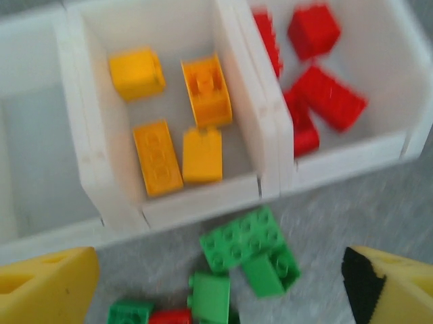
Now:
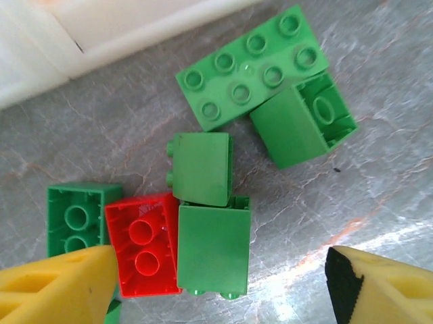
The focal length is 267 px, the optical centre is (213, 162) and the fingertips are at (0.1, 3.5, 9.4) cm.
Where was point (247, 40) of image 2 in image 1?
[241, 223]
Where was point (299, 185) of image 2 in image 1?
[269, 306]
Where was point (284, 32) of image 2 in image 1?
[261, 222]
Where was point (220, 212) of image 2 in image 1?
out of view
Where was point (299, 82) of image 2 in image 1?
[268, 252]
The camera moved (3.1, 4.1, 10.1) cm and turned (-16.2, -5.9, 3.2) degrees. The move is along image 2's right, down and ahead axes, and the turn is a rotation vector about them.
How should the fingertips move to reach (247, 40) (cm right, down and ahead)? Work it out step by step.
In image 1: (241, 223)
Lens distortion: small
Corrected for the turn = (241, 223) rotated by (16.2, 5.9, -3.2) degrees = (270, 144)
Parallax in y = 144 - 40 = 104 px
Pixels from centre = 144 - 162 = -18 px
Depth = (focal length * move down - pixels from centre * move ahead) / parallax = (267 * 4.1 - (-18) * 10.1) / 104 = (1094.7 - (-181.8)) / 104 = 1276.5 / 104 = 12.3 cm
Right of the camera = (x - centre x) * depth / focal length = (247 - 213) * 12.3 / 267 = 1.6 cm
Down from the camera = (y - centre y) * depth / focal length = (40 - 162) * 12.3 / 267 = -5.6 cm
Offset = (right, down, depth) - fingertips = (1.6, -5.6, 12.3) - (0.1, 3.5, 9.4) = (1.5, -9.1, 2.9) cm
Is that point where the fingertips would close? no
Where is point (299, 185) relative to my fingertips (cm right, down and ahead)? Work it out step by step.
In image 1: (269, 306)
Lens distortion: small, but the point shifts too little to triangulate reliably
Estimated depth ≈ 14.0 cm
Right of the camera = (x - centre x) * depth / focal length = (299 - 213) * 14.0 / 267 = 4.5 cm
Down from the camera = (y - centre y) * depth / focal length = (185 - 162) * 14.0 / 267 = 1.2 cm
Offset = (right, down, depth) - fingertips = (4.5, 1.2, 14.0) - (0.1, 3.5, 9.4) = (4.4, -2.3, 4.6) cm
Is that point where the fingertips would close? no
